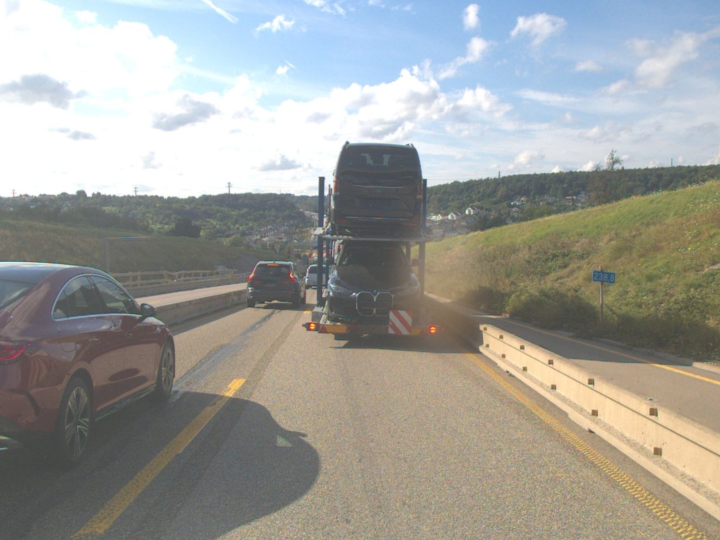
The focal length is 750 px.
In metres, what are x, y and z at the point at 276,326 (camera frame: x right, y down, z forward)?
(-2.07, 1.34, 18.58)

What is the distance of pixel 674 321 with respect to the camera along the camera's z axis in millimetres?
14414

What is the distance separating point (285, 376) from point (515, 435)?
4.26 meters

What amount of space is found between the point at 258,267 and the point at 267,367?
49.0 ft

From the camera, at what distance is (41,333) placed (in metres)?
5.11

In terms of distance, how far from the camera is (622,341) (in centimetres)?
1496

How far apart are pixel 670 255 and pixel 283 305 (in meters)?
13.8

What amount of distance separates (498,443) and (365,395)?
264 cm

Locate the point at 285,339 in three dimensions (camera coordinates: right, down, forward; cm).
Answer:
(-155, 136, 1551)

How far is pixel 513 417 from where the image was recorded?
25.0 ft

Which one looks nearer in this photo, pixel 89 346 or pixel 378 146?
pixel 89 346

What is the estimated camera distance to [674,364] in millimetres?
12014

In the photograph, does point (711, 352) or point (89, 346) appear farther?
point (711, 352)

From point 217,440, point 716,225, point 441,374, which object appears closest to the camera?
point 217,440

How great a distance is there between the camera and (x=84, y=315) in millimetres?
5992

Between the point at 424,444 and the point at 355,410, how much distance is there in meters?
1.61

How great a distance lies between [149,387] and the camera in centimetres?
744

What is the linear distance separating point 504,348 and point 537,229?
58.0 metres

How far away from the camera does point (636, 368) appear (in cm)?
1159

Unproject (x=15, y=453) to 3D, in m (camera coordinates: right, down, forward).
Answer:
(-2.09, 1.06, 4.51)

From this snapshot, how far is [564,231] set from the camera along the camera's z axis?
55.9 m

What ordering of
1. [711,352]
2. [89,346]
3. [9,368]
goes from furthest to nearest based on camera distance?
[711,352] > [89,346] > [9,368]
